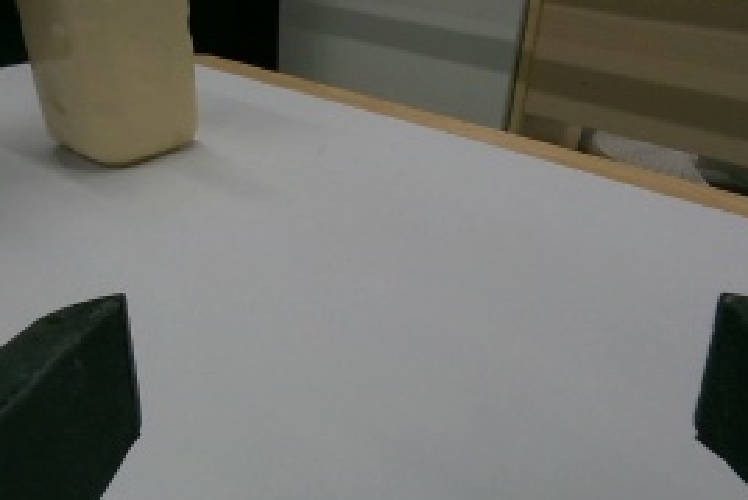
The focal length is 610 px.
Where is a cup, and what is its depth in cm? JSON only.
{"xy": [104, 18], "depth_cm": 33.9}
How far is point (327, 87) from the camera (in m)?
0.591
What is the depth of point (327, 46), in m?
1.780
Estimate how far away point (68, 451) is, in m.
0.073
